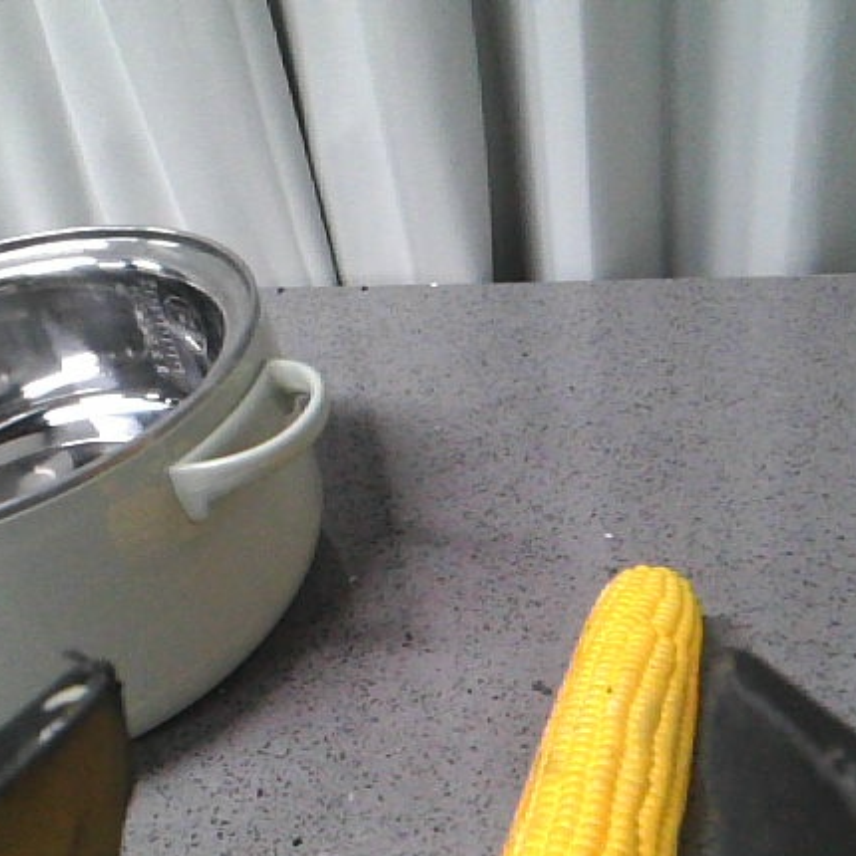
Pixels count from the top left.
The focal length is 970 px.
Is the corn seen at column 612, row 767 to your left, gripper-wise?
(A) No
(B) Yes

A

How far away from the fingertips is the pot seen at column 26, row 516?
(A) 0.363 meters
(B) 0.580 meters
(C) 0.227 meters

C

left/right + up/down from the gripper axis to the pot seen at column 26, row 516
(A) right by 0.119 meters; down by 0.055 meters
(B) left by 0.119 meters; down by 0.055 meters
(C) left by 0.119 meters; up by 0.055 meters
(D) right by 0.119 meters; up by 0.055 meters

B

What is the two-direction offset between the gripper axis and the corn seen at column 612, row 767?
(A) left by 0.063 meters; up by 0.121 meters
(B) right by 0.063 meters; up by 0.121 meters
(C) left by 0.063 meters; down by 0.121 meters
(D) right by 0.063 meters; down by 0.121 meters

D

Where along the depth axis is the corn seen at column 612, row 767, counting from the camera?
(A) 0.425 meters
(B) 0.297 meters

B

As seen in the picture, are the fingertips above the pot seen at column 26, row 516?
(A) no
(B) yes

A

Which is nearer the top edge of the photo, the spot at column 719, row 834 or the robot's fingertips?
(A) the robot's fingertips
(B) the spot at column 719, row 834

A

